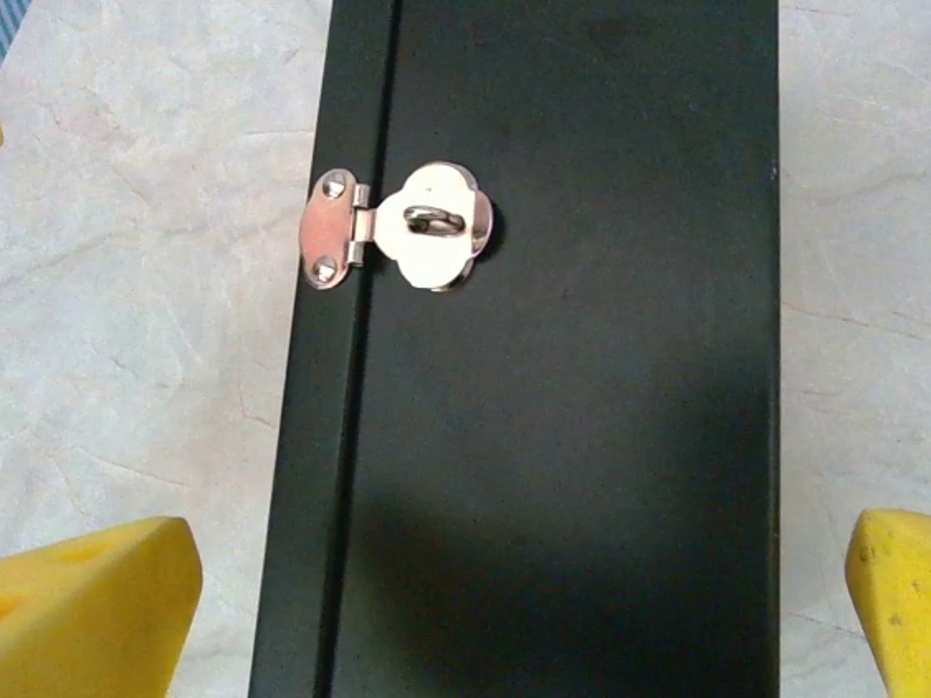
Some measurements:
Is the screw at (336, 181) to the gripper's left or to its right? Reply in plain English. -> To bring the tool in line with the screw at (336, 181), nudge it left.
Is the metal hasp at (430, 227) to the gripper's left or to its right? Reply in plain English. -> To bring the tool in line with the metal hasp at (430, 227), nudge it left.
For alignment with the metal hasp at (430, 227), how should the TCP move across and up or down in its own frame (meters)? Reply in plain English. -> To center the metal hasp at (430, 227) on the tool axis, the gripper moves 0.015 m left and 0.035 m up.
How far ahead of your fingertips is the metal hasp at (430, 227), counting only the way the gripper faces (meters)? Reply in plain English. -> Measured along the approach axis, the fingertips are short of the metal hasp at (430, 227) by 0.038 m.
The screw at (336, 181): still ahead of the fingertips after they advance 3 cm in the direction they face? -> yep
